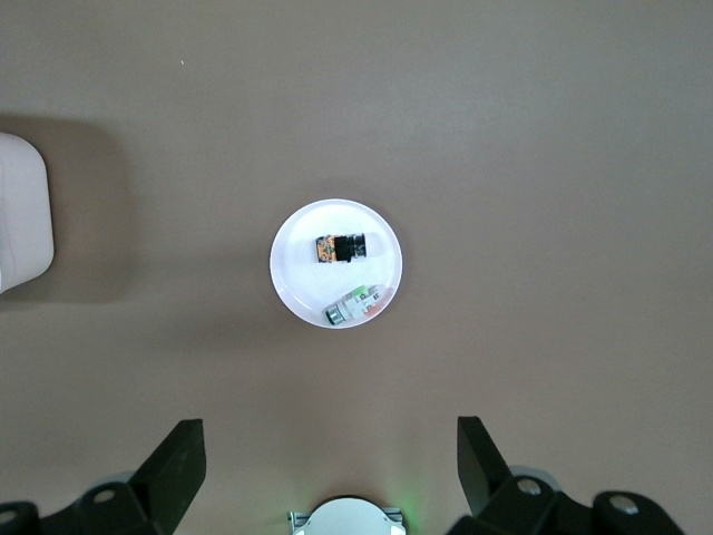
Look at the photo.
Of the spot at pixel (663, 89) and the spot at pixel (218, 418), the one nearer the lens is the spot at pixel (663, 89).
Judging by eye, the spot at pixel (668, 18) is 21.7 in from the camera.
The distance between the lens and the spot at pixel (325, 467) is 27.3 in.
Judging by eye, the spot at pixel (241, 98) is 22.6 in from the camera.
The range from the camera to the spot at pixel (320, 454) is 27.1 in.
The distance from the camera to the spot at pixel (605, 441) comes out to 27.0 in.
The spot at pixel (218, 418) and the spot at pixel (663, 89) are 31.2 in apart.
